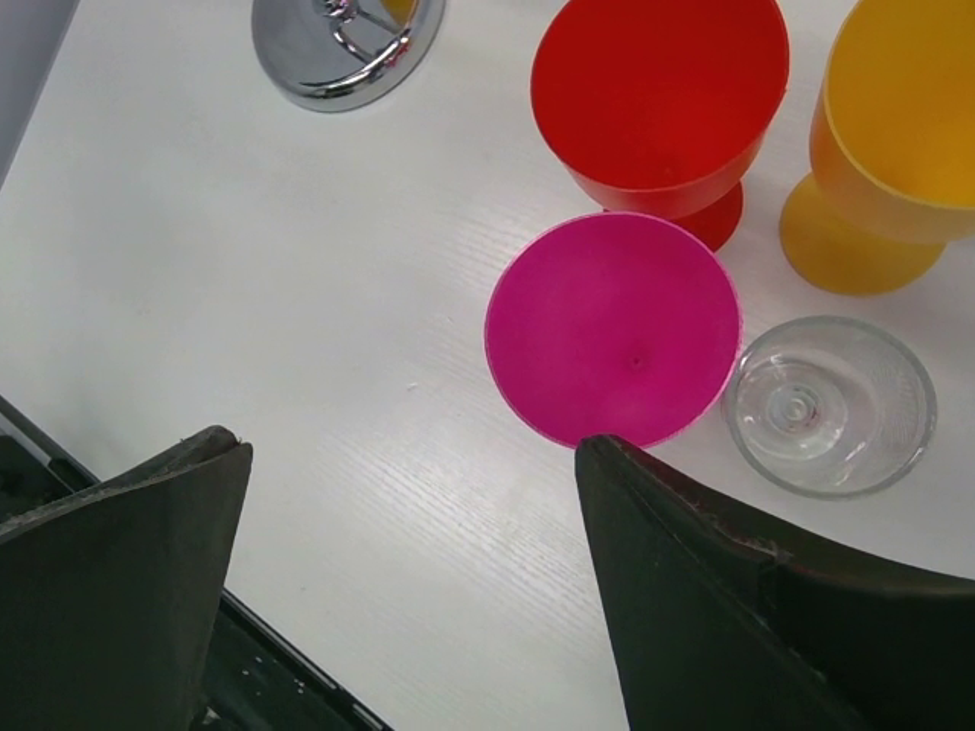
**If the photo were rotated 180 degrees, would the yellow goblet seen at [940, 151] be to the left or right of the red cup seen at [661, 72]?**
Left.

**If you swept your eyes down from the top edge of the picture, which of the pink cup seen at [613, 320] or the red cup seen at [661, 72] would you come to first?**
The red cup.

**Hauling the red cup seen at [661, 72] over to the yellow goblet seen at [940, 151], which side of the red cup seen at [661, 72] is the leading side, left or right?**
Right.

